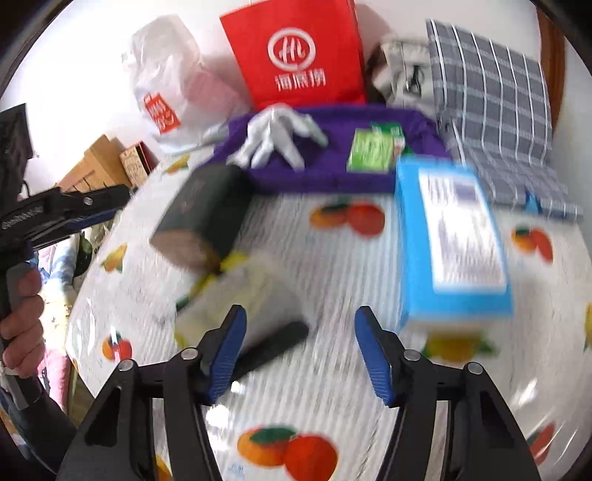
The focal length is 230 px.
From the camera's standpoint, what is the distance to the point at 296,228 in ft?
0.834

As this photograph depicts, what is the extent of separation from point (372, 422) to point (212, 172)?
0.990 ft

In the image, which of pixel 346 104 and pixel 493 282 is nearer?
pixel 493 282

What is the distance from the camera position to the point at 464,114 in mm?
231

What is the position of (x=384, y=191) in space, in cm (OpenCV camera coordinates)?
(9.5, -6.9, 24.2)

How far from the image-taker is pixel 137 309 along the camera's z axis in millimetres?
239

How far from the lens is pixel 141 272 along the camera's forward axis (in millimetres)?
273

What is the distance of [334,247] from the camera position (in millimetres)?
231

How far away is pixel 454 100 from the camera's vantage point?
225mm

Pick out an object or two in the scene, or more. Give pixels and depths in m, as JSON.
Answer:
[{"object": "dark green box", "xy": [207, 218], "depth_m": 0.209}, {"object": "green tissue pack", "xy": [372, 152], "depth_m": 0.253}, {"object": "blue box", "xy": [451, 241], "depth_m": 0.142}]

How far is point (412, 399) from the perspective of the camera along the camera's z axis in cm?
5.2

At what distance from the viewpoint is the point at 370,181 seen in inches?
9.30

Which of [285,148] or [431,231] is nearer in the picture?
[431,231]

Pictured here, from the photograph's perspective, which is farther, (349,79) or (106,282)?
(349,79)

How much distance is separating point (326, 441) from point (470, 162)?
1.120ft

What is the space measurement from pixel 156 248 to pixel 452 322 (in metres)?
0.290

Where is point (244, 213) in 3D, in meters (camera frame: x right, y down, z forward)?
(-0.070, -0.048, 0.274)

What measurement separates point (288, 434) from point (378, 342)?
0.134 m
